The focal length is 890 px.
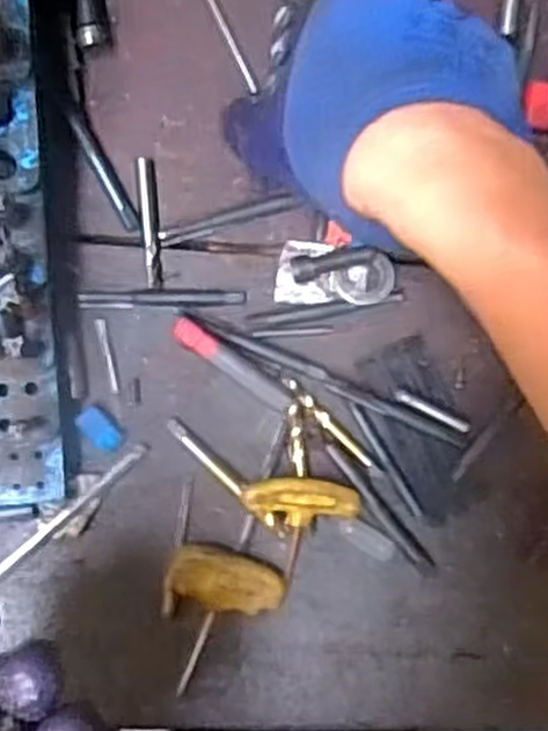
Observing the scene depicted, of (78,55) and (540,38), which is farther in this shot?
(540,38)

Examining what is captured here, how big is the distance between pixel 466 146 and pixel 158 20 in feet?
0.619

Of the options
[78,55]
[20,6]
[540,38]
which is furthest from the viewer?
[540,38]

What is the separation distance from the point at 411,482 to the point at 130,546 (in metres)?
0.146

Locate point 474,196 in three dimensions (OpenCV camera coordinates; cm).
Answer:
(6.6, -5.6, 31.0)

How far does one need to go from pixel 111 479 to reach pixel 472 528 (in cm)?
18.7

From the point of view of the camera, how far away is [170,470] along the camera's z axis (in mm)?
438

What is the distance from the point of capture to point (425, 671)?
0.454 metres

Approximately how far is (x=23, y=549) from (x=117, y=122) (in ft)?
0.689

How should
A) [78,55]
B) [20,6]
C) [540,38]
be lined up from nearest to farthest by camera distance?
[20,6] → [78,55] → [540,38]

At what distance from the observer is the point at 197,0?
0.439 m

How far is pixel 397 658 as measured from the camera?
451 mm

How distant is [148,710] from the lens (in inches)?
16.78

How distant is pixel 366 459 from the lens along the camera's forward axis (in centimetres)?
44.9

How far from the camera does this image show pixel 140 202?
1.397 ft

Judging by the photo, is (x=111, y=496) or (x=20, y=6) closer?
(x=20, y=6)

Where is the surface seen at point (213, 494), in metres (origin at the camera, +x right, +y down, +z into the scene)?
(-0.030, 0.065, 0.442)

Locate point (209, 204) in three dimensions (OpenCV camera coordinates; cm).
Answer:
(-3.2, -7.7, 43.5)

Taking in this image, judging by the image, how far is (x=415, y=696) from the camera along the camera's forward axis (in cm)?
45.3

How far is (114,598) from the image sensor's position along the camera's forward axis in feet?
1.409

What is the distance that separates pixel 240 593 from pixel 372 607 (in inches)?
2.85

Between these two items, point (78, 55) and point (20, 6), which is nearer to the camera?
point (20, 6)

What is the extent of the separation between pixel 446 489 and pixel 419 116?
0.659ft
